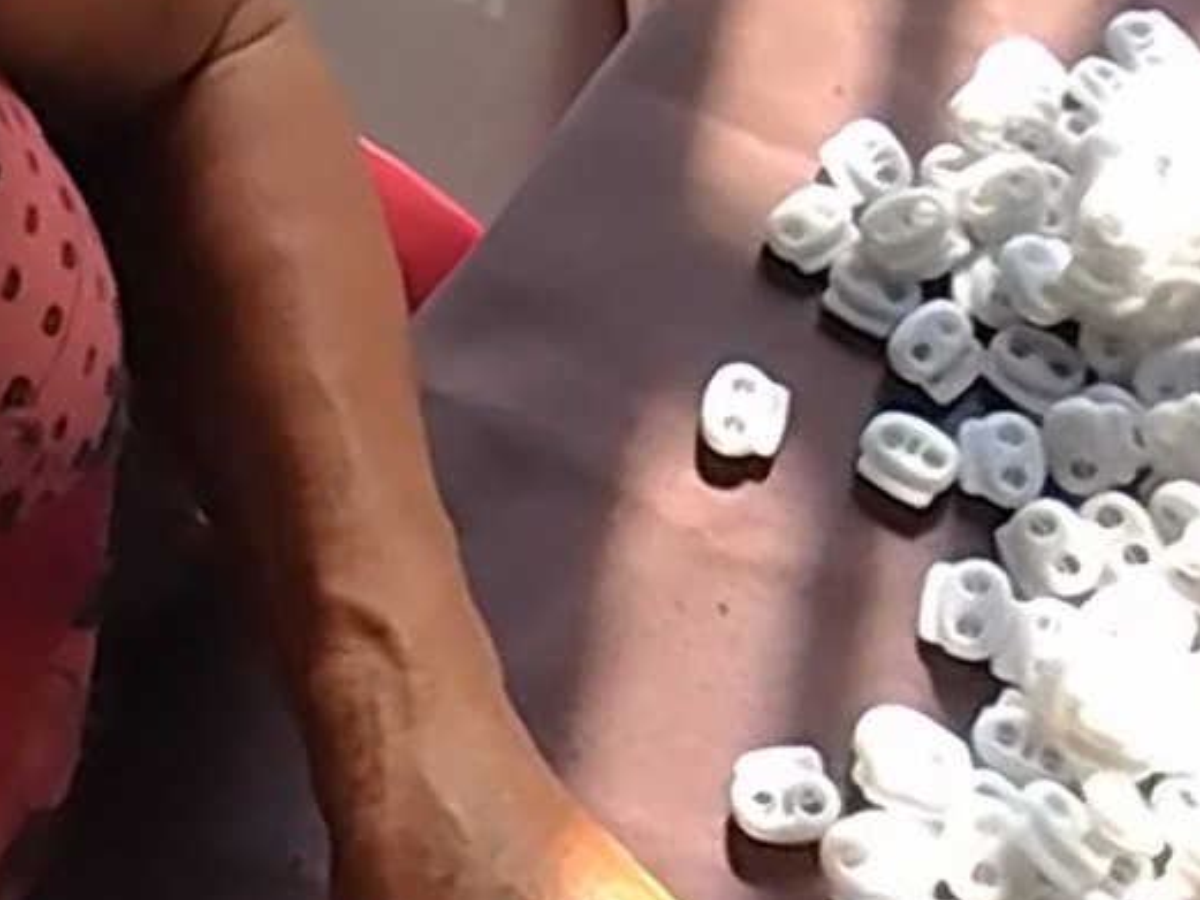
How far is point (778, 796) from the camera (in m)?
0.37
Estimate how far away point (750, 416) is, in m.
0.41
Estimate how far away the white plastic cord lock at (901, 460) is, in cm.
40.1
